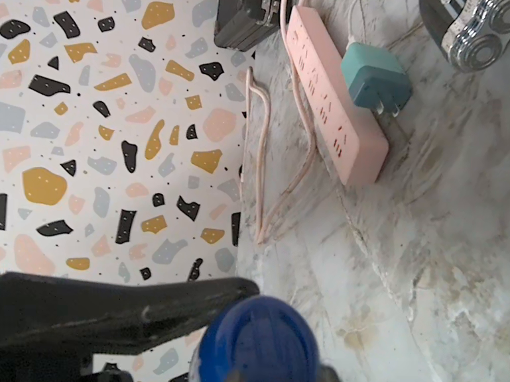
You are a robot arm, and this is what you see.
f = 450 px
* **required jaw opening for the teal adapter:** 0.056 meters
